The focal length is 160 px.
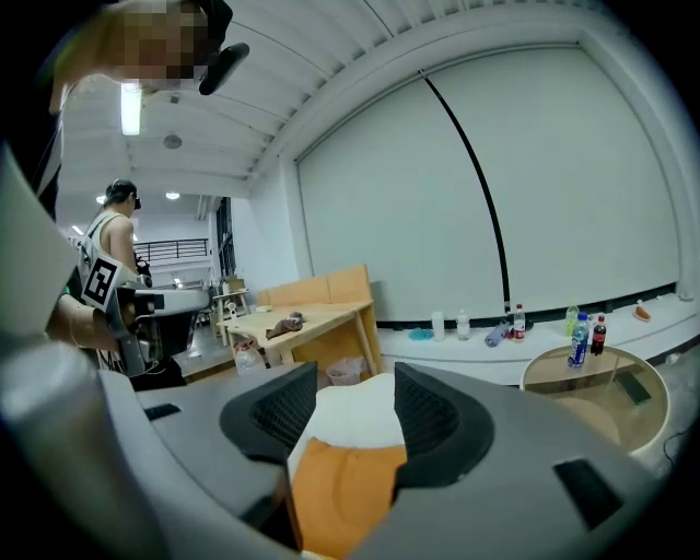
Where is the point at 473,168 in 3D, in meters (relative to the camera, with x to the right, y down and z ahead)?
(0.800, -0.749, 0.812)

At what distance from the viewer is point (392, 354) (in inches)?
45.88

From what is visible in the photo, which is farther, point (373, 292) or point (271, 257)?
point (271, 257)

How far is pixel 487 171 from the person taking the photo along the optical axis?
0.756 m

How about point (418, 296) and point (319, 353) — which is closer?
point (418, 296)

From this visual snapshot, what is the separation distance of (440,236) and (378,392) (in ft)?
3.302

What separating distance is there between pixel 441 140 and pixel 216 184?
305.6 cm

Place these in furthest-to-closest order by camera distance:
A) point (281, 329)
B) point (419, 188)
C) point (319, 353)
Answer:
1. point (319, 353)
2. point (419, 188)
3. point (281, 329)

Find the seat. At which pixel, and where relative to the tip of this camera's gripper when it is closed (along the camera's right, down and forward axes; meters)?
(357, 422), offset (0.029, 0.504, 0.430)

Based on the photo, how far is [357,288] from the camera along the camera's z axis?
1.268 meters

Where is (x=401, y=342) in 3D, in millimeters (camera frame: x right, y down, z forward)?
(374, 451, 1156)

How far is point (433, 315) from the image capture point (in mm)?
1041

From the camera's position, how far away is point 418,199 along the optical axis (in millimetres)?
1079

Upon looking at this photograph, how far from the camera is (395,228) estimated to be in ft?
3.996

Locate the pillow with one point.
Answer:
(345, 491)

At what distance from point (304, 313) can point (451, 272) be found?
106.2 cm

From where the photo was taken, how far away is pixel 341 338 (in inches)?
55.68

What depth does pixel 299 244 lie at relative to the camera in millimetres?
1797

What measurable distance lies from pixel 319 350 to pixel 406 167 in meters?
1.838
